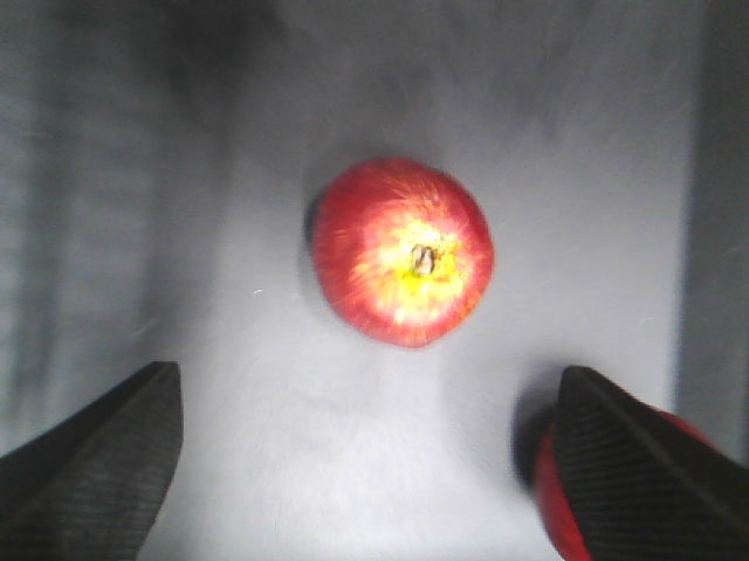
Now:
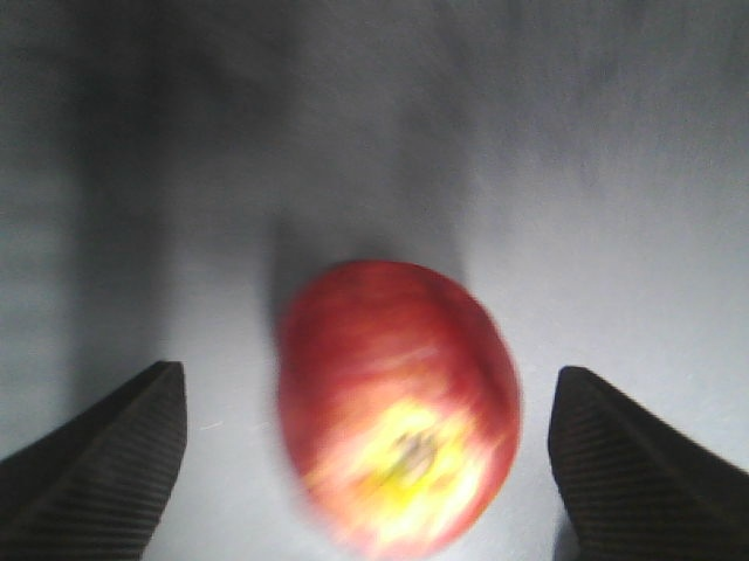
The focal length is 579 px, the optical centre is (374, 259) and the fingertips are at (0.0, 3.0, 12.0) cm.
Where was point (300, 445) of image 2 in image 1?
[339, 263]
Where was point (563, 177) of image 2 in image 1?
[529, 125]
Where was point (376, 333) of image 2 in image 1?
[396, 184]
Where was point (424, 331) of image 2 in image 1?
[429, 184]
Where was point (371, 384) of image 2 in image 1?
[394, 211]
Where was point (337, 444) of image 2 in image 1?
[369, 251]
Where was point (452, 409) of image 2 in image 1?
[448, 231]
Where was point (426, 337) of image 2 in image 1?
[431, 187]
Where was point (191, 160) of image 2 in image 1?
[257, 87]
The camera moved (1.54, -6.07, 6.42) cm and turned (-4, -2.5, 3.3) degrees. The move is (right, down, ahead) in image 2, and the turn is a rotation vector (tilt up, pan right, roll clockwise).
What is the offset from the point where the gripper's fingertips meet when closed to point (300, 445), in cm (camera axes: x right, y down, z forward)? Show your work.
Same point in image 1: (339, 263)
Lens distortion: small
Without the rotation = (339, 263) rotated by (4, 2.5, -3.3) degrees = (363, 224)
Shift in y = 224 - 445 = -221 px
Pixels from centre = 224 - 259 = -35 px
Depth = (focal length * move down - pixels from centre * move ahead) / shift = (579 * (-6.07) - (-35) * 6.42) / (-221) = (-3514.53 - (-224.7)) / (-221) = -3289.83 / (-221) = 14.9 cm
Right of the camera = (x - centre x) * depth / focal length = (300 - 374) * 14.9 / 579 = -1.9 cm
Down from the camera = (y - centre y) * depth / focal length = (445 - 259) * 14.9 / 579 = 4.8 cm
Offset = (right, down, depth) - fingertips = (-1.9, 4.8, 14.9) - (0.0, 3.0, 12.0) = (-1.9, 1.8, 2.9) cm
Between the fingers? no
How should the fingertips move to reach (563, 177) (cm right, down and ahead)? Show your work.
Same point in image 1: (529, 125)
Lens distortion: small
Without the rotation = (529, 125) rotated by (4, 2.5, -3.3) degrees = (550, 70)
Shift in y = 70 - 177 = -107 px
Pixels from centre = 70 - 259 = -189 px
Depth = (focal length * move down - pixels from centre * move ahead) / shift = (579 * (-6.07) - (-189) * 6.42) / (-107) = (-3514.53 - (-1213.38)) / (-107) = -2301.15 / (-107) = 21.5 cm
Right of the camera = (x - centre x) * depth / focal length = (563 - 374) * 21.5 / 579 = 7.0 cm
Down from the camera = (y - centre y) * depth / focal length = (177 - 259) * 21.5 / 579 = -3.0 cm
Offset = (right, down, depth) - fingertips = (7.0, -3.0, 21.5) - (0.0, 3.0, 12.0) = (7.0, -6.0, 9.5) cm
Between the fingers? no
